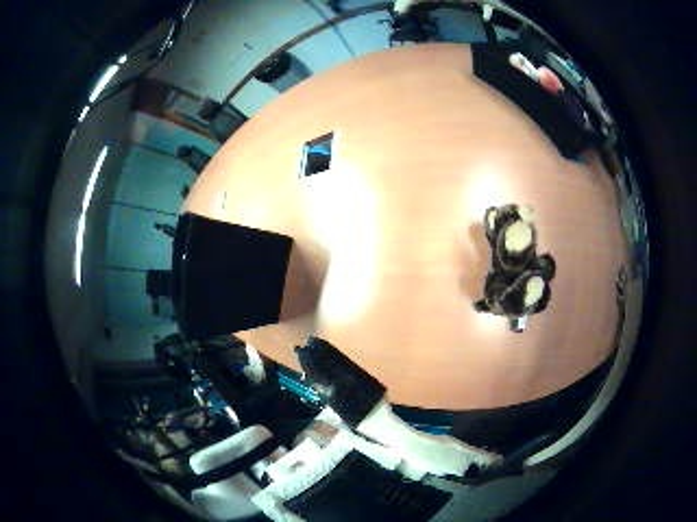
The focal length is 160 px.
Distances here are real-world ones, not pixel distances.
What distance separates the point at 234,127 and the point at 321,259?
1915mm

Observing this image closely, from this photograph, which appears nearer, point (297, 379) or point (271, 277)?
point (271, 277)

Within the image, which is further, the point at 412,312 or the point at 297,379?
the point at 297,379

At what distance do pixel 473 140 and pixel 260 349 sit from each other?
35.58 inches

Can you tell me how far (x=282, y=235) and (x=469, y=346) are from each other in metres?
0.510

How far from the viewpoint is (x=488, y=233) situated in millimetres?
213

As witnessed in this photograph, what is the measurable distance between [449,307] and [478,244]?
5.13 inches

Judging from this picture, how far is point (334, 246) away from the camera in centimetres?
40.1

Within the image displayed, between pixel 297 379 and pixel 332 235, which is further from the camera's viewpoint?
pixel 297 379

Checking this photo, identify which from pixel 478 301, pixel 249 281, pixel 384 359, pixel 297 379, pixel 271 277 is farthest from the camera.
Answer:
pixel 297 379

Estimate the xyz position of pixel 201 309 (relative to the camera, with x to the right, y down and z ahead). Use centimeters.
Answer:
(-30.1, 11.0, 26.1)

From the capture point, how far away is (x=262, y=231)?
37.1cm

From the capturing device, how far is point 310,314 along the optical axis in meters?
0.419

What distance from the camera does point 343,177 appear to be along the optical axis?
40.8 centimetres

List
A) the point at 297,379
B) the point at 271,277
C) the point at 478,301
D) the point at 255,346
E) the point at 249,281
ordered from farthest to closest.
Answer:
1. the point at 255,346
2. the point at 297,379
3. the point at 271,277
4. the point at 249,281
5. the point at 478,301

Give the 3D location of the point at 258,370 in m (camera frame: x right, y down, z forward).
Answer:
(-0.744, 0.966, 1.109)

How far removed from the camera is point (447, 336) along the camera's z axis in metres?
0.264

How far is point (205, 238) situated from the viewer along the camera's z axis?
0.253 metres

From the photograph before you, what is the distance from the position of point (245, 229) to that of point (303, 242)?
0.538ft

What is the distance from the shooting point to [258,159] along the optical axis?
0.649 metres

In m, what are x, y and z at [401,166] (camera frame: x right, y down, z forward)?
(0.129, -0.210, 0.335)

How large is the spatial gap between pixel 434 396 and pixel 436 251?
0.315 metres

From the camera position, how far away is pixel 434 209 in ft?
0.976
